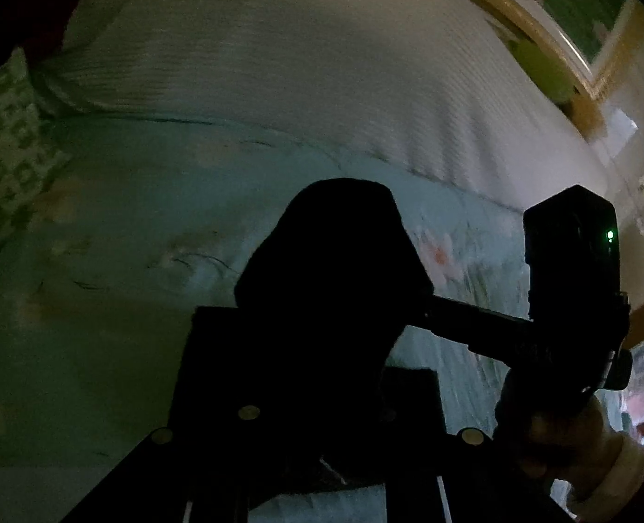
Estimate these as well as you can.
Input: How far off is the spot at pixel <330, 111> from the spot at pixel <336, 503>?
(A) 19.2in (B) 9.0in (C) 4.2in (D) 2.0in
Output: (A)
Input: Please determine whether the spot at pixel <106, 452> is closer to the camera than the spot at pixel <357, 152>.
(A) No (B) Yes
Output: (B)
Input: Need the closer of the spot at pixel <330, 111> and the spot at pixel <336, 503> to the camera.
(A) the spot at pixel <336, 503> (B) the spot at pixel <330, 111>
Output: (A)
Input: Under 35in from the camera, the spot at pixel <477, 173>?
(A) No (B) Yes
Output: (B)
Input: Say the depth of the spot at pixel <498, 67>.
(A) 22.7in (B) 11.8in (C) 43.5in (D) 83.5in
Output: (B)
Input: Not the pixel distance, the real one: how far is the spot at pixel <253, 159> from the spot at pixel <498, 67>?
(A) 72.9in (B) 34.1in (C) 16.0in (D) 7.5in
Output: (C)
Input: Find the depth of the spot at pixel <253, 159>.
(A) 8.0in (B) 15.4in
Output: (B)
